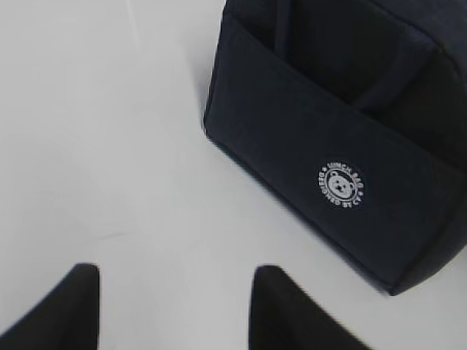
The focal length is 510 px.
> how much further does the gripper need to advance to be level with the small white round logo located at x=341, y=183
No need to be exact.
Roughly 22 cm
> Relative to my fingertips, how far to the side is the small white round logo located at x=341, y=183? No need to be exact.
Right 12 cm
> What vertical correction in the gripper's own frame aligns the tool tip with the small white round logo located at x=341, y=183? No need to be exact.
Down 7 cm
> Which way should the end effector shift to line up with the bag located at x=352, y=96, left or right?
Right
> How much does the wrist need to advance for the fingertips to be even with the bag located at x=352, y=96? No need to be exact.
Roughly 21 cm
